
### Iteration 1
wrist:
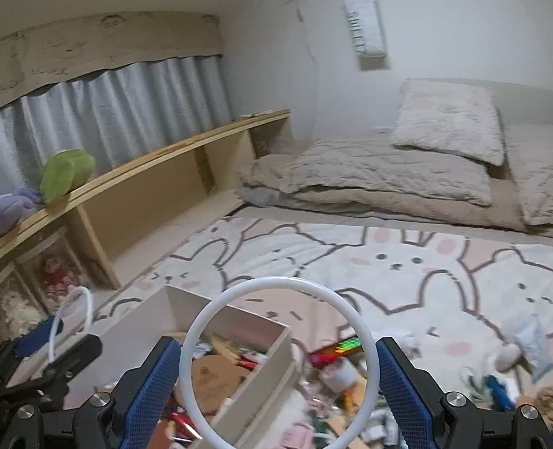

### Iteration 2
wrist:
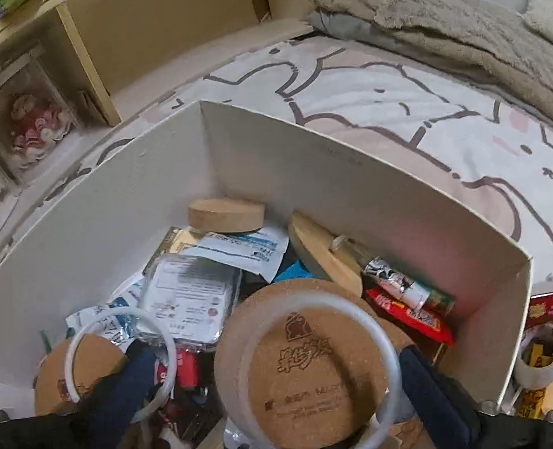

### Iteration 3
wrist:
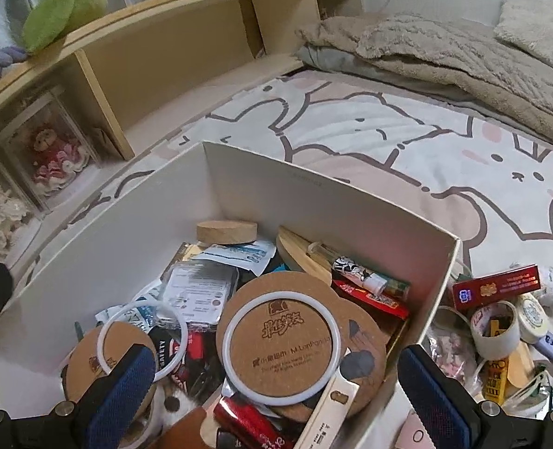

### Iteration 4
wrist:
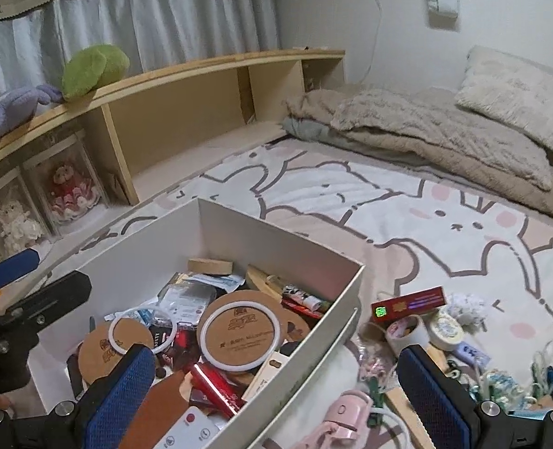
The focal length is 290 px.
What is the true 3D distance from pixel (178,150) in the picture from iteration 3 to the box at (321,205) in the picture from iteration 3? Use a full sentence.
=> The straight-line distance between pixel (178,150) in the picture from iteration 3 and the box at (321,205) in the picture from iteration 3 is 362 mm.
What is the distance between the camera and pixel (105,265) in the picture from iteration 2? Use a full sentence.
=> Relative to the camera, pixel (105,265) in the picture from iteration 2 sits at a depth of 210 mm.
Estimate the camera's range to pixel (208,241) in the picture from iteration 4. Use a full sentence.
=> The distance between the lens and pixel (208,241) in the picture from iteration 4 is 438 mm.
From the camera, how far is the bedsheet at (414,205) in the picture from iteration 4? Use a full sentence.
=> The distance between the lens and the bedsheet at (414,205) in the picture from iteration 4 is 565 mm.
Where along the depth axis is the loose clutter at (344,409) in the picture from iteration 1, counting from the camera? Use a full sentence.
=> The loose clutter at (344,409) in the picture from iteration 1 appears at a camera distance of 311 mm.
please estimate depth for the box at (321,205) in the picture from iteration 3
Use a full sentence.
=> The estimated depth of the box at (321,205) in the picture from iteration 3 from the camera is 242 mm.
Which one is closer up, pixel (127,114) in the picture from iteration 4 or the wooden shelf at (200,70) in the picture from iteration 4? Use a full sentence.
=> Comparing pixel (127,114) in the picture from iteration 4 and the wooden shelf at (200,70) in the picture from iteration 4, the smaller distance from the camera belongs to the wooden shelf at (200,70) in the picture from iteration 4.
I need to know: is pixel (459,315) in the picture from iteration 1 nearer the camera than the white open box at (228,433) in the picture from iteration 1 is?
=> nope
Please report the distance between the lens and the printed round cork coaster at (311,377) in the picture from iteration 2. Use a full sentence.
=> The range from the camera to the printed round cork coaster at (311,377) in the picture from iteration 2 is 132 mm.
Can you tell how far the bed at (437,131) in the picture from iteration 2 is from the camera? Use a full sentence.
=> The bed at (437,131) in the picture from iteration 2 is at a depth of 353 mm.
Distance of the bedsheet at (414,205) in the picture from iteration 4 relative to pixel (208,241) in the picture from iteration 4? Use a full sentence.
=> A straight line from pixel (208,241) in the picture from iteration 4 to the bedsheet at (414,205) in the picture from iteration 4 would be 424 mm long.
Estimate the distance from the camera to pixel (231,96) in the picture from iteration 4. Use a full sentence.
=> As far as I can tell, pixel (231,96) in the picture from iteration 4 is 1046 mm from the camera.
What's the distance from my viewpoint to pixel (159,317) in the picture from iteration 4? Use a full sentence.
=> As far as I can tell, pixel (159,317) in the picture from iteration 4 is 312 mm from the camera.
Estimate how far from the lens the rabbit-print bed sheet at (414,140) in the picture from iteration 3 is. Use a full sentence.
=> Looking through the camera, the rabbit-print bed sheet at (414,140) in the picture from iteration 3 is about 442 mm away.
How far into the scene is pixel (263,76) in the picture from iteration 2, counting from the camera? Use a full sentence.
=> Pixel (263,76) in the picture from iteration 2 sits 482 mm from the camera.
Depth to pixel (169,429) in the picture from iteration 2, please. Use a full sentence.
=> Seen from the camera, pixel (169,429) in the picture from iteration 2 lies at a depth of 127 mm.
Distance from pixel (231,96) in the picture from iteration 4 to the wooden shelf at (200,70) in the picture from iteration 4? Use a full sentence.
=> distance from the wooden shelf at (200,70) in the picture from iteration 4 to pixel (231,96) in the picture from iteration 4 is roughly 430 mm
